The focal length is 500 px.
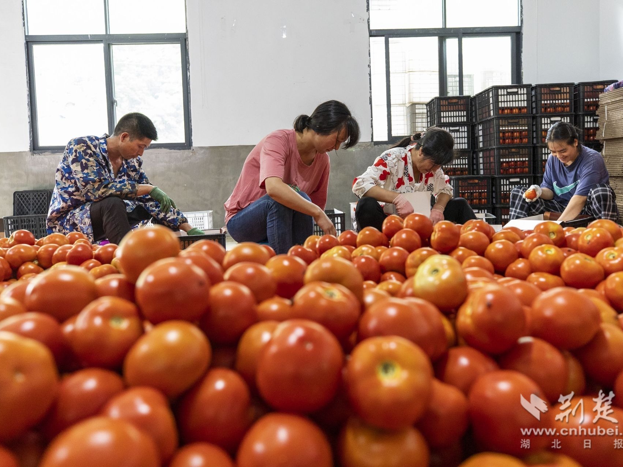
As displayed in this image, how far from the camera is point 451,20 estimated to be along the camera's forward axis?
21.9ft

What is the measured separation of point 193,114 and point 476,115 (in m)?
3.63

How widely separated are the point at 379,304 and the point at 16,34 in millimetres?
7218

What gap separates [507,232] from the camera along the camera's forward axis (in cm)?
154

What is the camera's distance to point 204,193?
21.6ft

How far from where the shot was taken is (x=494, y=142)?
19.0ft

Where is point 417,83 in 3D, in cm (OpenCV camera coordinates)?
(145, -205, 678)

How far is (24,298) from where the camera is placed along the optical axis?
718mm

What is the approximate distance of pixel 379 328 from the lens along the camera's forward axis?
0.61m

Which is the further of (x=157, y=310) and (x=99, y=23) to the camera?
(x=99, y=23)

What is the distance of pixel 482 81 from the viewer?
22.3 feet

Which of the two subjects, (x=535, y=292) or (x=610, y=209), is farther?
(x=610, y=209)

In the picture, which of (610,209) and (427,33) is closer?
(610,209)

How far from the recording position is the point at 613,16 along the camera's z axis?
6279 mm

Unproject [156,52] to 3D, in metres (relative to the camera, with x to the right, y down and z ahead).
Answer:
(-2.03, -2.38, 6.49)

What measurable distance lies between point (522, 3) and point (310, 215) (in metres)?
5.85

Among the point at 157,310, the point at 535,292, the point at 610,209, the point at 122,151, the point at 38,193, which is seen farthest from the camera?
the point at 38,193

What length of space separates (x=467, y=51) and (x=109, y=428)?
722 cm

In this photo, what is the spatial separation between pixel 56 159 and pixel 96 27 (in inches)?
70.0

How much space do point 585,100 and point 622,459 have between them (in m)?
5.97

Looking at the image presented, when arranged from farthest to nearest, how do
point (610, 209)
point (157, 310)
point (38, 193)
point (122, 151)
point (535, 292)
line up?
1. point (38, 193)
2. point (610, 209)
3. point (122, 151)
4. point (535, 292)
5. point (157, 310)

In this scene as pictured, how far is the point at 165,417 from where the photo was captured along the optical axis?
51cm

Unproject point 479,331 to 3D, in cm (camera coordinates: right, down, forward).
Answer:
(22, 13, 65)
